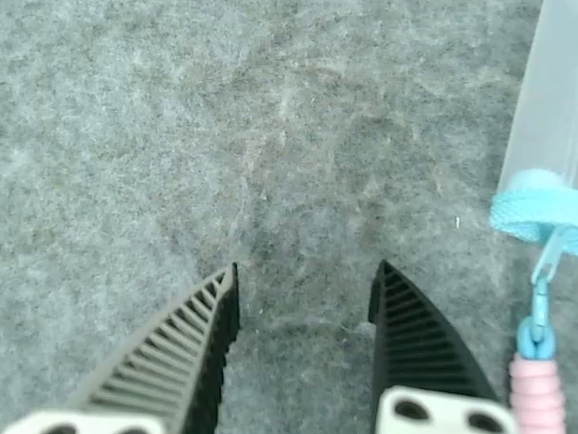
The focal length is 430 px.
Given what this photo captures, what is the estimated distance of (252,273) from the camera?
0.142 m

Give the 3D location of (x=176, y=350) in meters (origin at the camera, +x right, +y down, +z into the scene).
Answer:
(-0.025, 0.030, 0.095)

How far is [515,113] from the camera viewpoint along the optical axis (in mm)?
153

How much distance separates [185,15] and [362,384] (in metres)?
0.147

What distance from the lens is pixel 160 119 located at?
156mm

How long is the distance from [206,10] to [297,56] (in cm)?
4.0

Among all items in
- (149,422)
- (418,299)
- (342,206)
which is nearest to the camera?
(149,422)

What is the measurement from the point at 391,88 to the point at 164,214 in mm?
93

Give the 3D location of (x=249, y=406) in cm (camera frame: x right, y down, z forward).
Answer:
(-1.2, 5.9, 13.3)

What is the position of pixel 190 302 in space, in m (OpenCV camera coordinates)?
(-0.026, 0.023, 0.112)

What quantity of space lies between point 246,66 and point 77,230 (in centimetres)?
8.4

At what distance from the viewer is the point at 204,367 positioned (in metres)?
0.092

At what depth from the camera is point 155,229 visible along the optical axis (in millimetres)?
146

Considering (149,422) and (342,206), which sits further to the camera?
(342,206)

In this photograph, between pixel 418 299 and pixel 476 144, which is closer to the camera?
pixel 418 299

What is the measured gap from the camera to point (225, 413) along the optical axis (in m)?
0.133

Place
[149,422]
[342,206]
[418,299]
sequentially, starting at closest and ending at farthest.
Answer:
[149,422] < [418,299] < [342,206]

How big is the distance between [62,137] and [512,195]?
15.5cm

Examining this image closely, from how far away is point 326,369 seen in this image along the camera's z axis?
135 mm

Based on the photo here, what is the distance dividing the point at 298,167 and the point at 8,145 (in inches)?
4.11

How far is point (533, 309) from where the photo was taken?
135mm

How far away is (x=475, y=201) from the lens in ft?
0.481

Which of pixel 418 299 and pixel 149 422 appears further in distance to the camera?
pixel 418 299
